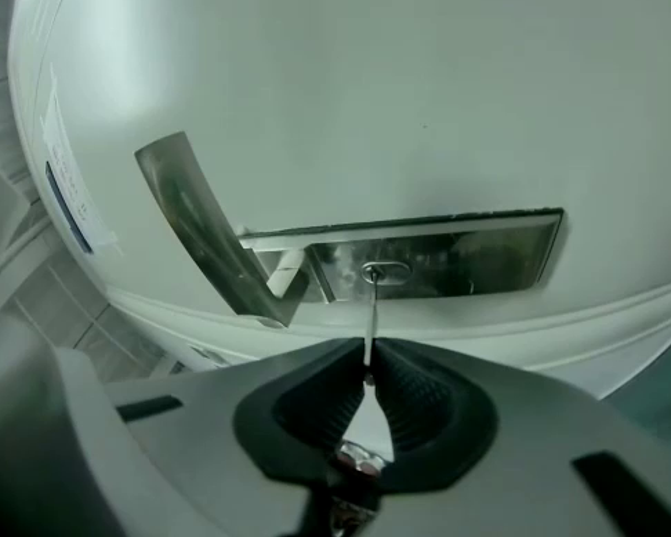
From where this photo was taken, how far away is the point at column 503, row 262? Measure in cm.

11.8 centimeters

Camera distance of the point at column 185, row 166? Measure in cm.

8.0 centimeters

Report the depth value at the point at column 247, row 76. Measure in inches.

3.5 inches

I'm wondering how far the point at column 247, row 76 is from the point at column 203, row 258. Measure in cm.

10.4 centimeters

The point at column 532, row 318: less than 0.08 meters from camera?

No

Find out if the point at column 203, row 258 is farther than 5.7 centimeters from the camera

Yes

